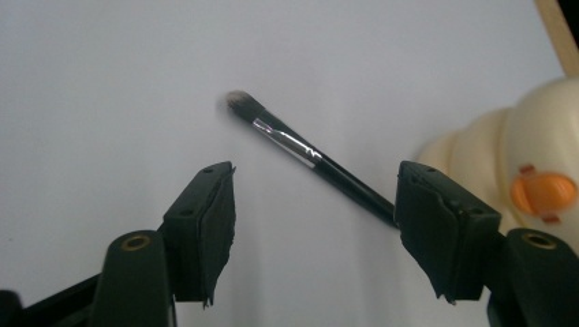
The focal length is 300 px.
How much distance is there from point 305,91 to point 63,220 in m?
0.156

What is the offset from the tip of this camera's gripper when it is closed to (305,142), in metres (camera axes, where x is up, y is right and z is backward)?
(0.020, 0.002, -0.077)

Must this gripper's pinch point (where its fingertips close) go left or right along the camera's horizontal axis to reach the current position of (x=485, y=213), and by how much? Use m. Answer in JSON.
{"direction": "right", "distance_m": 0.036}

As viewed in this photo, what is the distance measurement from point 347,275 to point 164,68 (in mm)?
167

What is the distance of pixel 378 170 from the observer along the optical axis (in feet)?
0.684

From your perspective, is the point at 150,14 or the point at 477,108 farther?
the point at 477,108

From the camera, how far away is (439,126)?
242 millimetres

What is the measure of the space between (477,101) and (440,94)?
1.72 inches

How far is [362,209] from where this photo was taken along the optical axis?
0.195 m

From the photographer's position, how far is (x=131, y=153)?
0.158 meters

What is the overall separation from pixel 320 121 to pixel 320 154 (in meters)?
0.028

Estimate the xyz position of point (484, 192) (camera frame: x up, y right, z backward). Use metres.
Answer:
(-0.015, 0.100, -0.152)

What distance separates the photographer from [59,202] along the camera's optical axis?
141 mm

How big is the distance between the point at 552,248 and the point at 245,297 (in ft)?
0.439

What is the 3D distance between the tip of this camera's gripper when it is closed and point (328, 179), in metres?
0.078

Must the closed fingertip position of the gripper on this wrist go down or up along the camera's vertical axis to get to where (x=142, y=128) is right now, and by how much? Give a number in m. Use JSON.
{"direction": "up", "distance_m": 0.026}

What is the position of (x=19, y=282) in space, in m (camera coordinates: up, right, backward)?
(-0.052, -0.117, -0.128)

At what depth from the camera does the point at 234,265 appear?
0.159 m

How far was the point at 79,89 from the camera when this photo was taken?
15.9cm

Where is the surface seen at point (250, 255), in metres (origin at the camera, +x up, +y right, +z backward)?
(-0.051, -0.021, -0.164)

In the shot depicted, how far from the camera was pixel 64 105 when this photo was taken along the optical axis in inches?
6.07

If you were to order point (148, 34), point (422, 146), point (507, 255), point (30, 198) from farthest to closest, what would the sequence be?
point (422, 146) > point (148, 34) > point (30, 198) > point (507, 255)

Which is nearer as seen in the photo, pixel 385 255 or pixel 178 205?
pixel 178 205

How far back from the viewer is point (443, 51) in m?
0.272

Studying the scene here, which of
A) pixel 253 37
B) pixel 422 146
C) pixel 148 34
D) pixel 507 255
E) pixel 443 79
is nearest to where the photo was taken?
pixel 507 255

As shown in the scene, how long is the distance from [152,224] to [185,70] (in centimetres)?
9.4

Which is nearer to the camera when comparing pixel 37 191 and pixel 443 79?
pixel 37 191
